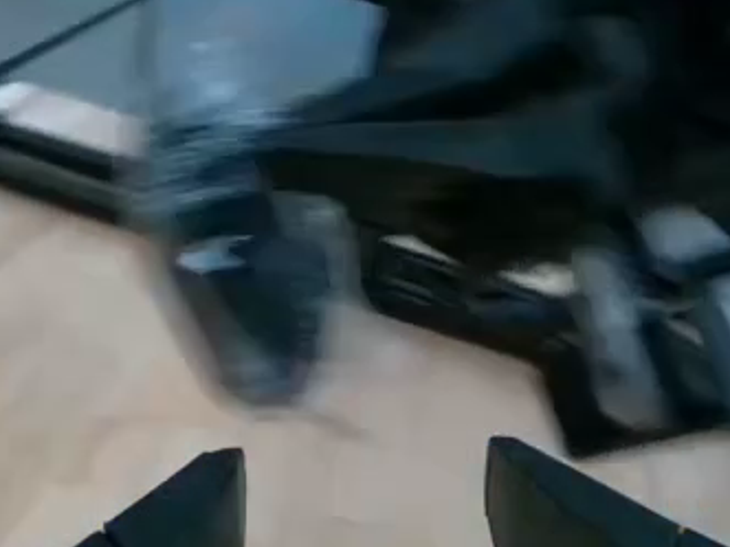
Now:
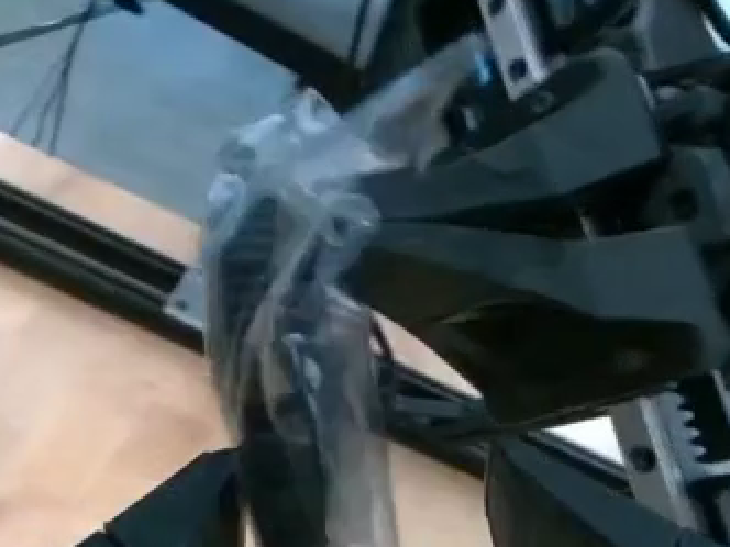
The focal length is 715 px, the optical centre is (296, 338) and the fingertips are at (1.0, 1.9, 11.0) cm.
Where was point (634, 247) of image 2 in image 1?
[537, 115]
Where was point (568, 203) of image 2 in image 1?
[488, 84]
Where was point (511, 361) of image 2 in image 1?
[467, 232]
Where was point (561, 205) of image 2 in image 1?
[481, 87]
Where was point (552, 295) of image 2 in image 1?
[470, 166]
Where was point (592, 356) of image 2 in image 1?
[519, 216]
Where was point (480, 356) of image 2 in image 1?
[442, 232]
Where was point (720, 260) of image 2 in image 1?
[632, 114]
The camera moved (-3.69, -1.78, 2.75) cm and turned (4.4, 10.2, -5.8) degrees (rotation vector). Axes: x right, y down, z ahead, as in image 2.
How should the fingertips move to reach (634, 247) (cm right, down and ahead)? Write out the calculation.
Match in image 1: (537, 115)
Lens distortion: small
Without the rotation = (537, 115) rotated by (-4.4, -10.2, 5.8) degrees = (416, 200)
Parallax in x = 416 - 634 = -218 px
Pixels from centre = 416 - 296 = 120 px
Depth = (focal length * move right - pixels from centre * move ahead) / parallax = (715 * (-3.69) - 120 * 2.75) / (-218) = (-2638.35 - 330) / (-218) = -2968.35 / (-218) = 13.6 cm
Right of the camera = (x - centre x) * depth / focal length = (634 - 296) * 13.6 / 715 = 6.4 cm
Down from the camera = (y - centre y) * depth / focal length = (247 - 338) * 13.6 / 715 = -1.7 cm
Offset = (right, down, depth) - fingertips = (6.4, -1.7, 13.6) - (1.0, 1.9, 11.0) = (5.4, -3.6, 2.6) cm
Between the fingers? no
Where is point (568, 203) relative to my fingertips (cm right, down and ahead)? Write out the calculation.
Match in image 1: (488, 84)
Lens distortion: small
Without the rotation = (488, 84) rotated by (-4.4, -10.2, 5.8) degrees = (374, 165)
Parallax in x = 374 - 568 = -194 px
Pixels from centre = 374 - 296 = 78 px
Depth = (focal length * move right - pixels from centre * move ahead) / parallax = (715 * (-3.69) - 78 * 2.75) / (-194) = (-2638.35 - 214.5) / (-194) = -2852.85 / (-194) = 14.7 cm
Right of the camera = (x - centre x) * depth / focal length = (568 - 296) * 14.7 / 715 = 5.6 cm
Down from the camera = (y - centre y) * depth / focal length = (203 - 338) * 14.7 / 715 = -2.8 cm
Offset = (right, down, depth) - fingertips = (5.6, -2.8, 14.7) - (1.0, 1.9, 11.0) = (4.6, -4.7, 3.7) cm
Between the fingers? no
